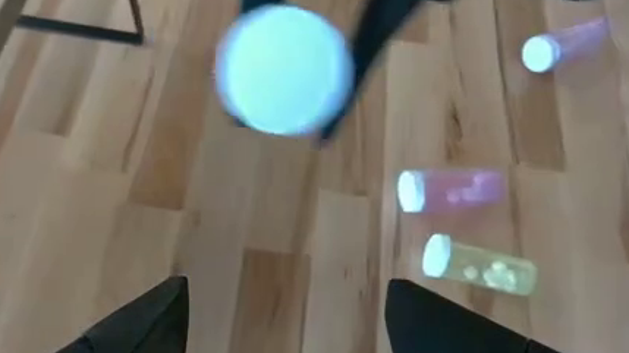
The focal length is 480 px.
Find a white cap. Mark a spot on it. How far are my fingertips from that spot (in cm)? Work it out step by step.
Where the fingertips would meet: pixel (297, 302), depth ≈ 11.0 cm
White cap: pixel (285, 59), depth ≈ 10.0 cm
Forward = object depth − fingertip depth = 10.0 − 11.0 = -1.0 cm
Right of the fingertips ≈ -0.3 cm
Down from the fingertips ≈ -5.3 cm
Total distance = √(forward² + right² + down²) = √((-1.0)² + (-0.3)² + (-5.3)²) = 5.4 cm
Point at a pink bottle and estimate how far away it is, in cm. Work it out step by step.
Location: (434, 191)
Edges: (397, 191), (503, 188)
Span in the image = √((503 − 397)² + (191 − 188)²) = 106 px
Physical span ≈ 7.4 cm
Distance from the camera = focal length × physical span / span in the image = 480 × 7.4 / 106 = 33.5 cm
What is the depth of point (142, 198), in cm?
31.3
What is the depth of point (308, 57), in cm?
9.9
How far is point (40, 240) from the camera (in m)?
0.30
